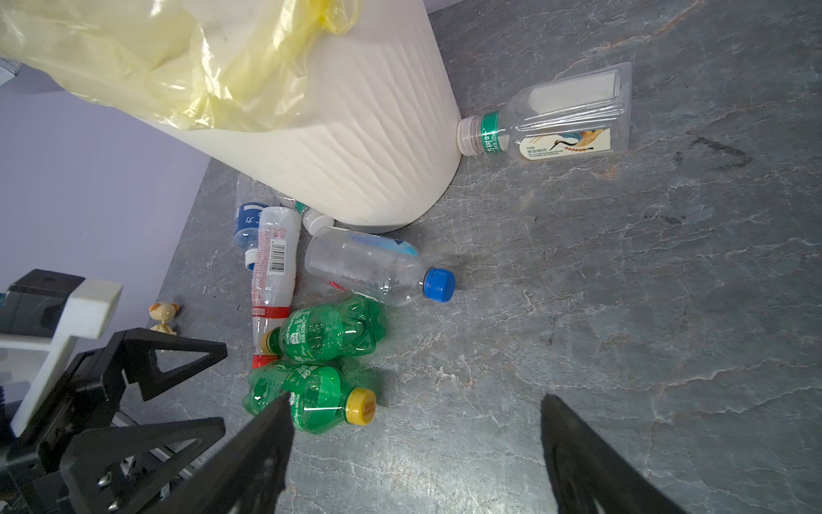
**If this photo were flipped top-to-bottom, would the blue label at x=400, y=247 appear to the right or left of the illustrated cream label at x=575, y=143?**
Left.

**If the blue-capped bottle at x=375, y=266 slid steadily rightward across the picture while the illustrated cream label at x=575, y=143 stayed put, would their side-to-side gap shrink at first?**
Yes.

